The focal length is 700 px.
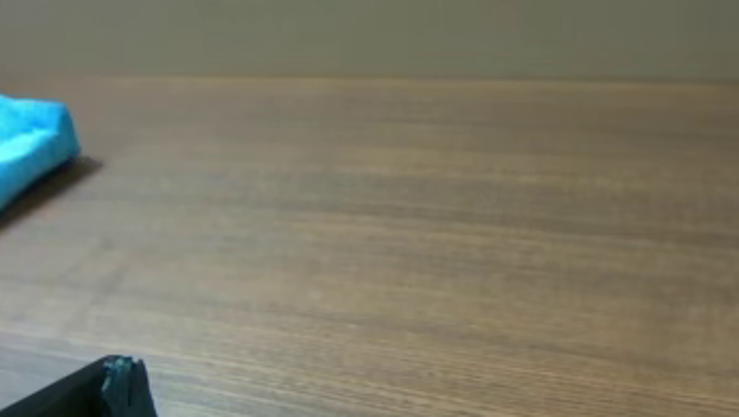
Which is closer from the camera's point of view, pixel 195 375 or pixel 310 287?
pixel 195 375

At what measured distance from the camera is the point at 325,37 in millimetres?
675

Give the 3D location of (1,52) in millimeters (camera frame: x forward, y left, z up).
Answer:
(868, 430, 187)

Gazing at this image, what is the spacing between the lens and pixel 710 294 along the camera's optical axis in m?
0.35

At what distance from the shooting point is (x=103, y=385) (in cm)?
9.3

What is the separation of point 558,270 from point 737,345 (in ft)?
0.34

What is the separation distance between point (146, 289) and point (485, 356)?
0.724 feet

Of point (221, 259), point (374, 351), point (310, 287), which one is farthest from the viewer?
point (221, 259)

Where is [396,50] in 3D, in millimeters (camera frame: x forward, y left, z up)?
(651, -26, 150)

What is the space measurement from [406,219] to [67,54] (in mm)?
546

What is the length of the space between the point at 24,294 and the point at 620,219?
37.7 cm

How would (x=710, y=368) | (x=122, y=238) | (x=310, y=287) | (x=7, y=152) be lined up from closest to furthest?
1. (x=710, y=368)
2. (x=310, y=287)
3. (x=122, y=238)
4. (x=7, y=152)

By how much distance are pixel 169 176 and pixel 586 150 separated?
327 millimetres

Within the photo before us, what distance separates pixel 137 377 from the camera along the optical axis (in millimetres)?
101

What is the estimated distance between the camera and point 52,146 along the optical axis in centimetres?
59.5

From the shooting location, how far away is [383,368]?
0.36 meters

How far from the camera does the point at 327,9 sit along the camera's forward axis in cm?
65.6

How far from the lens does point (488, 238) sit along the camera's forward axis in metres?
0.43

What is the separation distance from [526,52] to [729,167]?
0.22 meters

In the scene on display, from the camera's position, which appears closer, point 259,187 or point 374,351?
point 374,351

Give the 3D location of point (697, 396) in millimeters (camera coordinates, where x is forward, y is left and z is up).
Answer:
(302, -147, -85)

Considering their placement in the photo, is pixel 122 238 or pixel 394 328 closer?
pixel 394 328

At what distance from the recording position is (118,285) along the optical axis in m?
0.47
